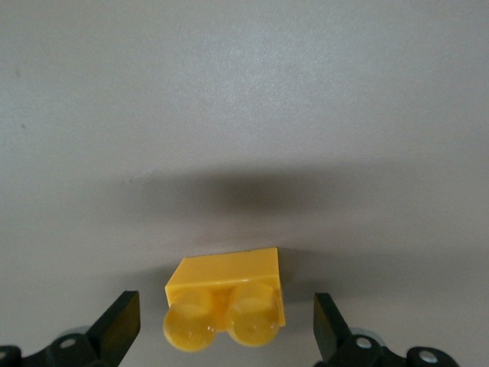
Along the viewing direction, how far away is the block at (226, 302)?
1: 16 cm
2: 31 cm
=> 1: 16 cm
